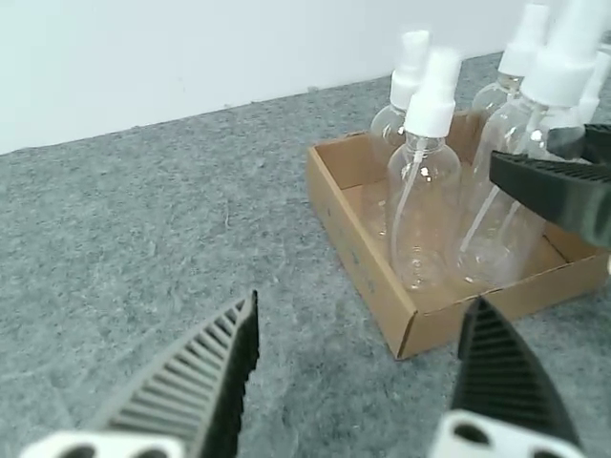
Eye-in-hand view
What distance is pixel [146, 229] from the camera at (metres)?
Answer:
Estimated at 0.320 m.
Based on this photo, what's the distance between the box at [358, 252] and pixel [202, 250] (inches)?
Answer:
Just about 4.4 in.
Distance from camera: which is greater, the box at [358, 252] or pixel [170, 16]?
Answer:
Pixel [170, 16] is further.
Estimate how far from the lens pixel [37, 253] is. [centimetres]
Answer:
Depth: 30.9 cm.
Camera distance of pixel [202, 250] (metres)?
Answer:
About 0.306 m.
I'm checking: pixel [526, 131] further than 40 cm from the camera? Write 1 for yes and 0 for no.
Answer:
0
